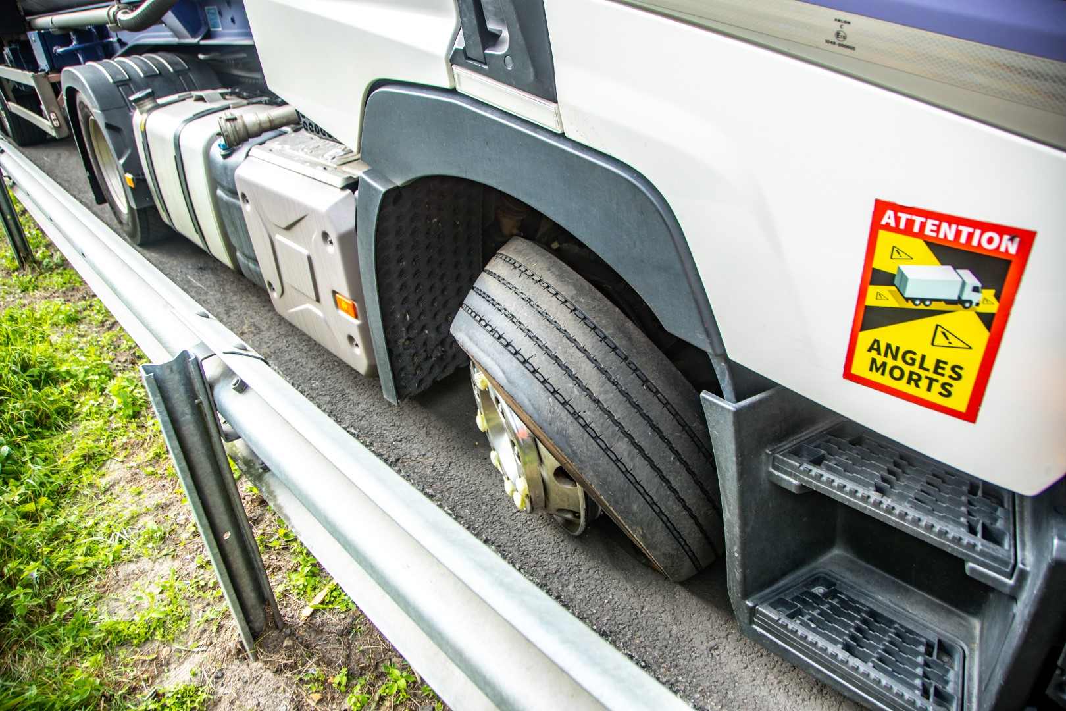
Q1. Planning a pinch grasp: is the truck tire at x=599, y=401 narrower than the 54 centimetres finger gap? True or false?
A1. true

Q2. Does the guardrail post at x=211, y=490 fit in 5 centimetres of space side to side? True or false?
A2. false

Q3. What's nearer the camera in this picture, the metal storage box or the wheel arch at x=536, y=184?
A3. the wheel arch

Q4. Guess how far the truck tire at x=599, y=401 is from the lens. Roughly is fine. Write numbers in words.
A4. one hundred sixty-two centimetres

